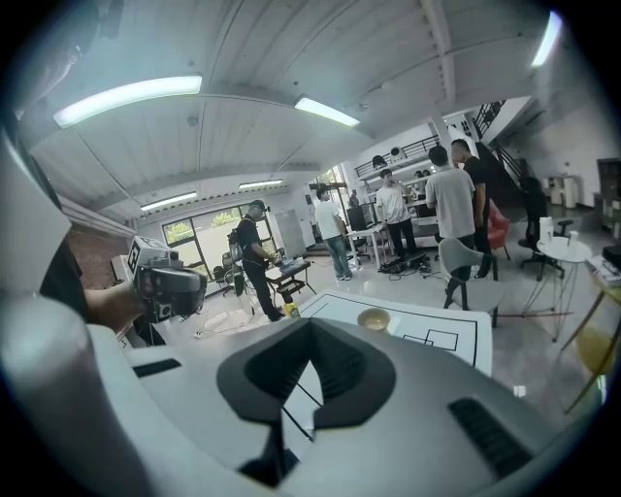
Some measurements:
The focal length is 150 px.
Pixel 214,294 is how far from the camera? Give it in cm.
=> Pixel 214,294 sits about 388.6 cm away.
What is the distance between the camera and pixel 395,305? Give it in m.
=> About 0.531 m.
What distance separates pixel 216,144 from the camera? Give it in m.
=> Its depth is about 1.834 m.
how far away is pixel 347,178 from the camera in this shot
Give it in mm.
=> Roughly 5647 mm.
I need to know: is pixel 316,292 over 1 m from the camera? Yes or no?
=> yes
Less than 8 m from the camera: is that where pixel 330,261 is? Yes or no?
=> yes
